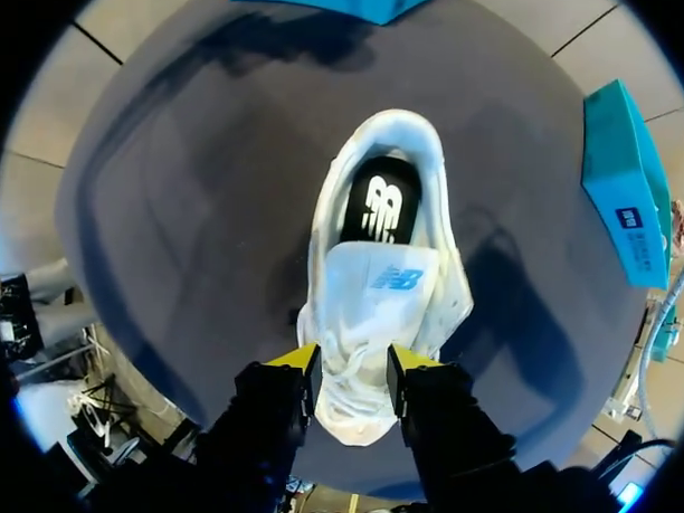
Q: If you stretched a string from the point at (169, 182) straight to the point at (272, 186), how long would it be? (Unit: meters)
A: 0.147
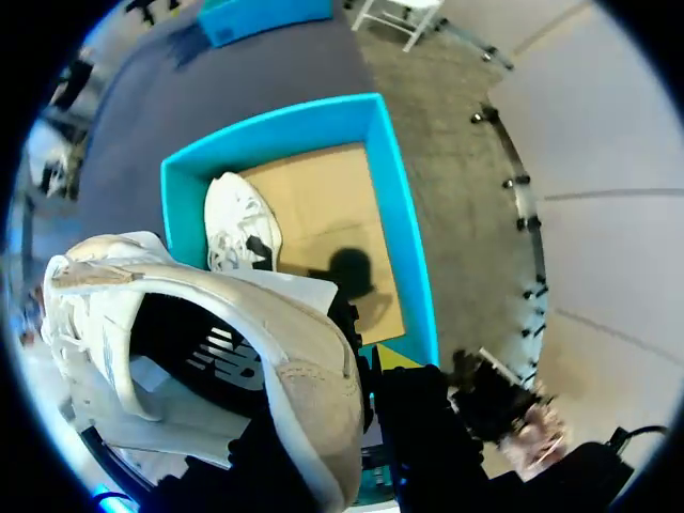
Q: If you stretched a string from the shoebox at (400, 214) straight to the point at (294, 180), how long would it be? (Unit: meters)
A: 0.192
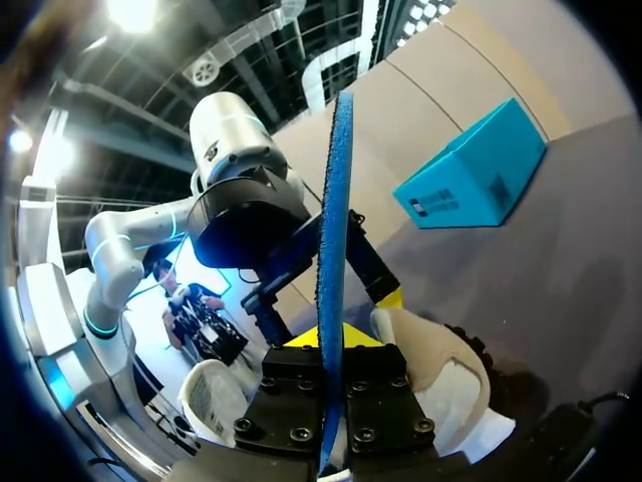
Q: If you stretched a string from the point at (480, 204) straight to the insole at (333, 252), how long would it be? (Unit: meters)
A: 0.322
